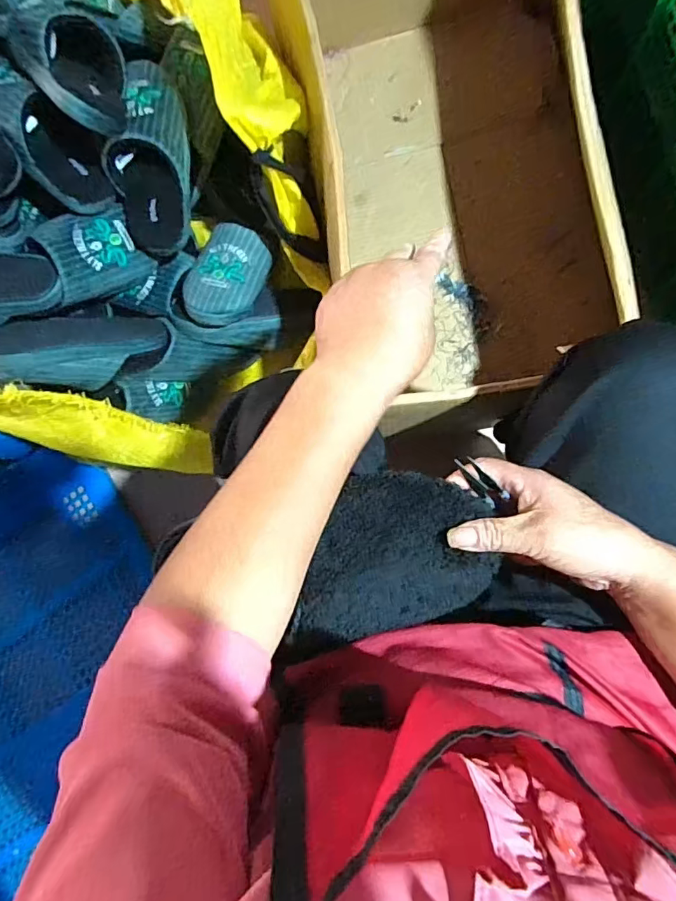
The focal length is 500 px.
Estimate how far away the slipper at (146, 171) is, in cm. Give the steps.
Edges: (146, 60), (146, 254)
Physical size across the line of sight ≈ 26.8 cm
Size in pixels = 254 − 60 = 194 px
Distance = focal length × physical size / size in pixels = 500 × 26.8 / 194 = 69.1 cm
